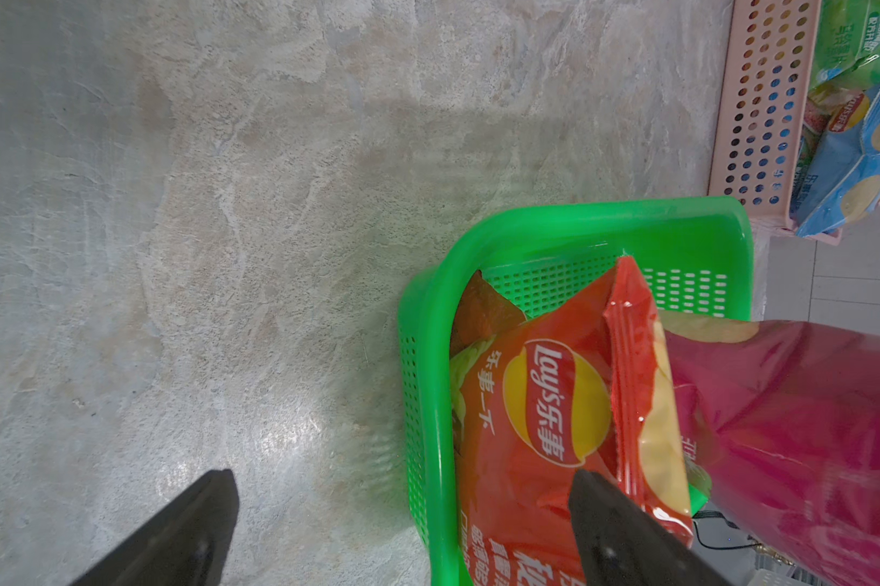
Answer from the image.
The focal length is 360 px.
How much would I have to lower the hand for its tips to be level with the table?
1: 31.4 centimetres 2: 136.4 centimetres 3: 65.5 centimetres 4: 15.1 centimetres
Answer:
4
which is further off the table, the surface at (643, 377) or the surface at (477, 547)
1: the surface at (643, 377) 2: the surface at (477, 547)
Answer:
1
